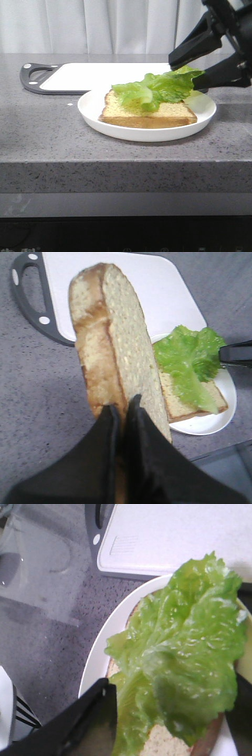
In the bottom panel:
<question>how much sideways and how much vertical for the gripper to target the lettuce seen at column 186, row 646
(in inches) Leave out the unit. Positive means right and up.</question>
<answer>+0.3, +0.7</answer>
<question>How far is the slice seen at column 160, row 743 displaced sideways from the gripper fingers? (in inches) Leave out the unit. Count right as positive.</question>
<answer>-0.2</answer>
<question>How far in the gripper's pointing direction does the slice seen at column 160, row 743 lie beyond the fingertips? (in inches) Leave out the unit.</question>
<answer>1.1</answer>
